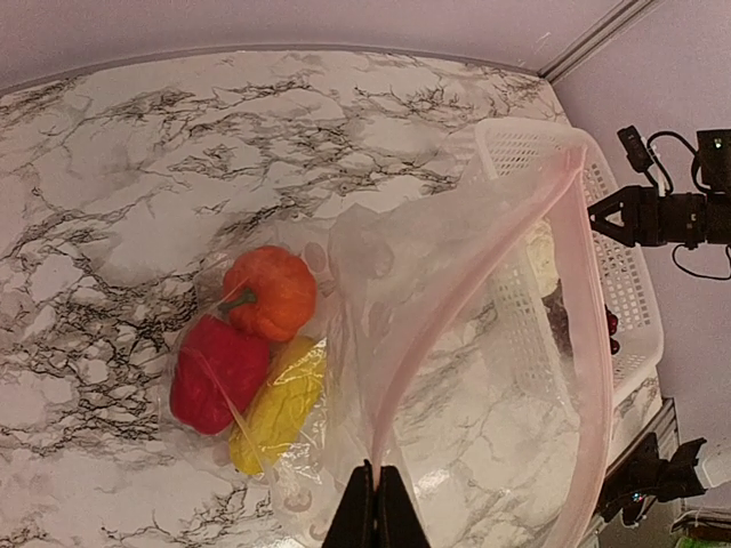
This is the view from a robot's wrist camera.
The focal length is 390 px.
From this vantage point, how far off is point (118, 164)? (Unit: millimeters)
319 millimeters
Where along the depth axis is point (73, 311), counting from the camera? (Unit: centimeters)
27.5 centimeters
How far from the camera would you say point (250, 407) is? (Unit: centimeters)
27.0 centimeters
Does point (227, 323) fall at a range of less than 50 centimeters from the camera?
yes
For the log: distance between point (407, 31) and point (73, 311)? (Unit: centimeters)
56.0 centimeters
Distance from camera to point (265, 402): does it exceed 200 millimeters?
yes
